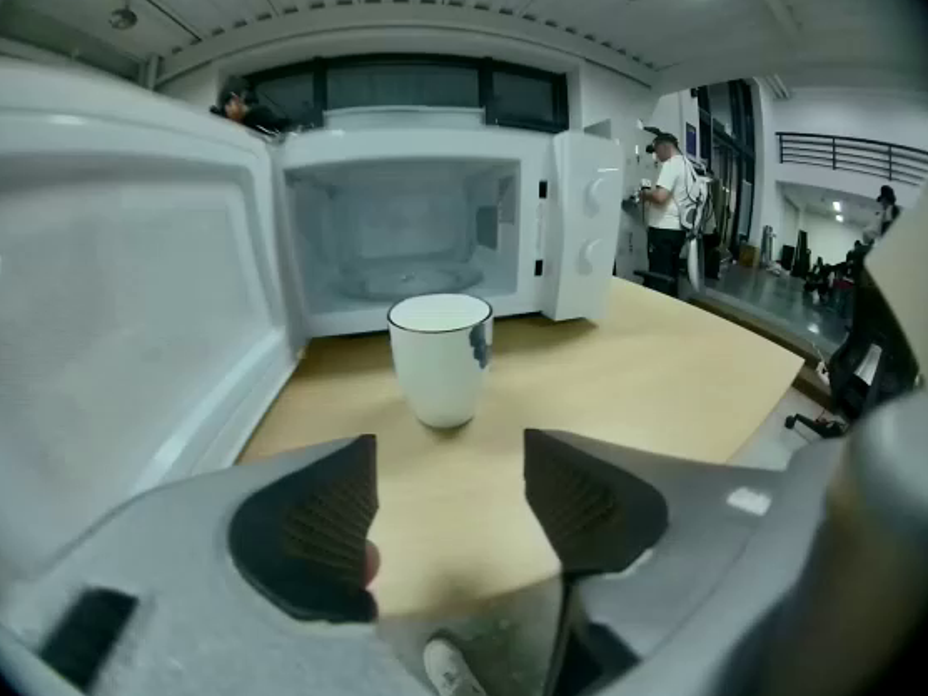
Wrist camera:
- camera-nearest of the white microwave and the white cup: white cup
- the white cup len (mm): 119
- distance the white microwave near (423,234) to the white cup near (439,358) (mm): 434
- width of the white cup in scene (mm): 73
